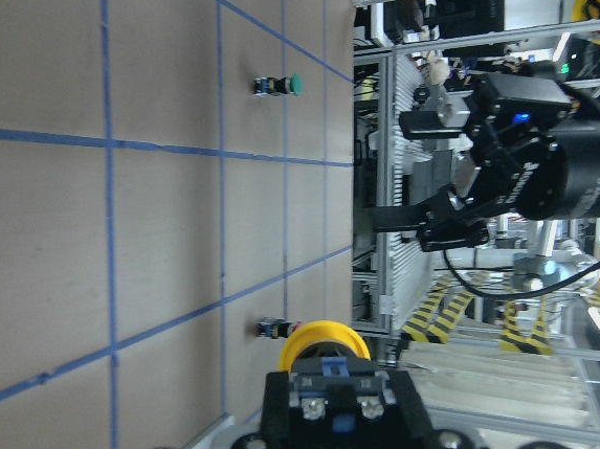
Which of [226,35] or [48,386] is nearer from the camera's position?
[48,386]

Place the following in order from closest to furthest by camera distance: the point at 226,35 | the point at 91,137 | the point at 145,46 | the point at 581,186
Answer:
the point at 581,186 < the point at 91,137 < the point at 145,46 < the point at 226,35

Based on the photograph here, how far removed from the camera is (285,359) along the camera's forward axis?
209 mm

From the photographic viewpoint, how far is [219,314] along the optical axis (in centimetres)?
85.3

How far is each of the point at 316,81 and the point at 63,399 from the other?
947 mm

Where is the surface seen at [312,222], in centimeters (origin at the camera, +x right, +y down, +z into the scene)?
(3.2, -0.5, 123.2)

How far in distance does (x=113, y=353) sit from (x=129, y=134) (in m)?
0.280

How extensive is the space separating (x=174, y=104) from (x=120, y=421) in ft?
1.456

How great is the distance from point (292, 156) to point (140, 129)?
1.642 feet

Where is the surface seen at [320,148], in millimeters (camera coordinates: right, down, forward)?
(55, -202, 1276)

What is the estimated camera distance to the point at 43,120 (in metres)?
0.500

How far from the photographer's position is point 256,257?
0.981 meters

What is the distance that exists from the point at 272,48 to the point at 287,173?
0.867 ft

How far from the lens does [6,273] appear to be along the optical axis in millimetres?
470

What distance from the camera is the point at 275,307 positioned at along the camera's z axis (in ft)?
3.563

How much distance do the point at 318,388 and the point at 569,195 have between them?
249mm

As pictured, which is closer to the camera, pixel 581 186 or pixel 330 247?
pixel 581 186

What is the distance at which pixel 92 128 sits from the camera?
56.5 cm

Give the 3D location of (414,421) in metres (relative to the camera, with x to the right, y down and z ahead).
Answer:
(0.030, 0.051, 0.126)

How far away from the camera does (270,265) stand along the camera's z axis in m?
1.048

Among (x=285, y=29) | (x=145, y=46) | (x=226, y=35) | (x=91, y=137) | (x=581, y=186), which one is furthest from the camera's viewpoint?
(x=285, y=29)

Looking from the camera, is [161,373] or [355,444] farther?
[161,373]

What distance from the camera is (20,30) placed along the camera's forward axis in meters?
0.470
